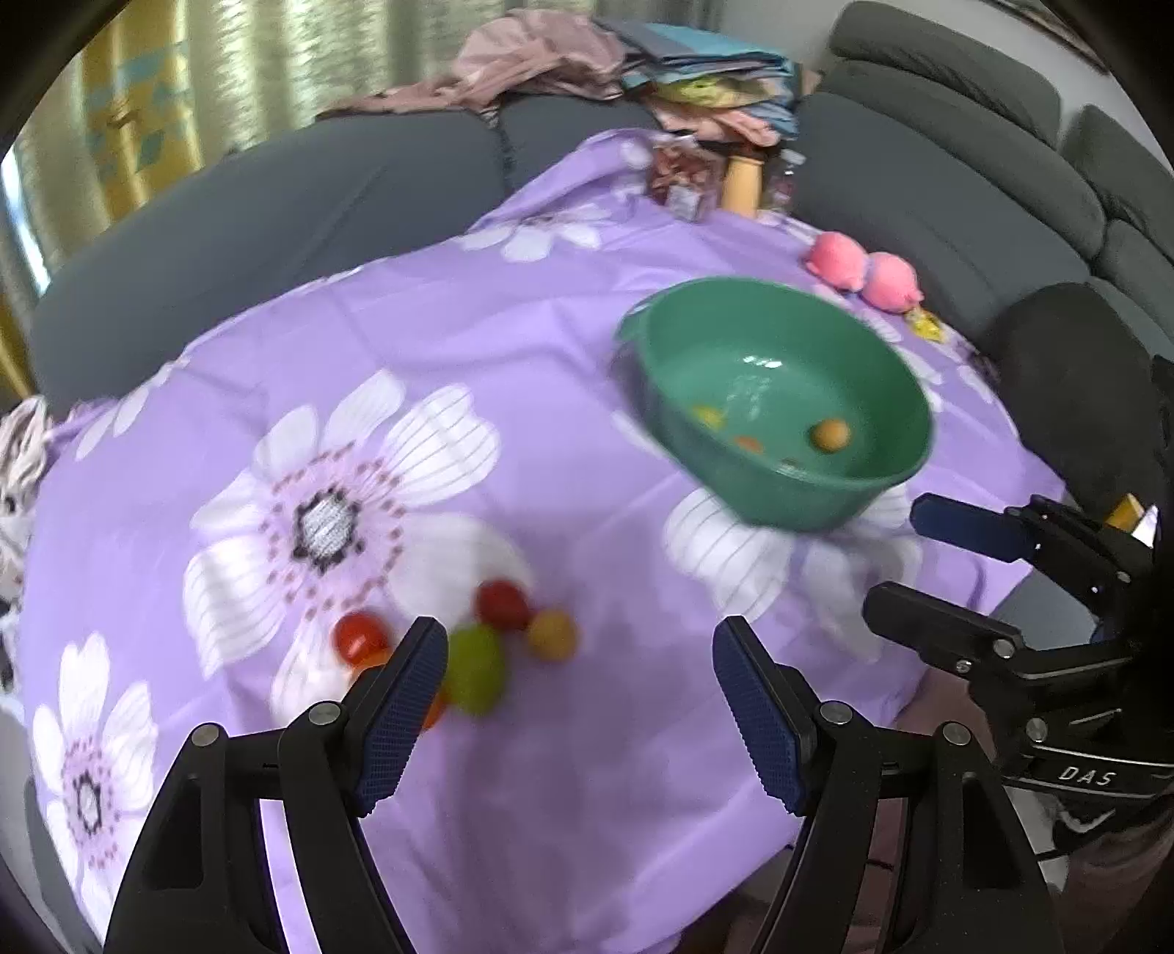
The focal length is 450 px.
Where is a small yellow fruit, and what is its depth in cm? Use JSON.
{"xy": [552, 634], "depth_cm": 20.6}
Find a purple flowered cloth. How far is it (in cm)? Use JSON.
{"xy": [405, 432], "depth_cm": 26.2}
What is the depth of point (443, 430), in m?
0.267
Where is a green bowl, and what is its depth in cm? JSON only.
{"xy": [768, 356], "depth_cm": 33.8}
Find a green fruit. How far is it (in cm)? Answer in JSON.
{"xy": [475, 677], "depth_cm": 18.4}
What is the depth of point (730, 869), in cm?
14.1
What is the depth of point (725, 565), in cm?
22.0
